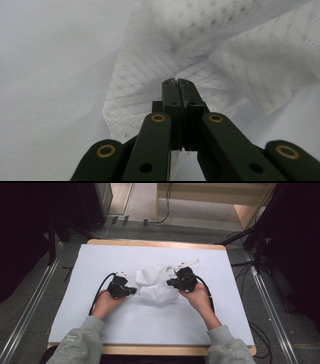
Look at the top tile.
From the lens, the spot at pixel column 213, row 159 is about 0.067 m away.
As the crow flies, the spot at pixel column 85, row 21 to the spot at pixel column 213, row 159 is 0.131 m.
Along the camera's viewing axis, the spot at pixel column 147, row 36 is 0.131 m out.
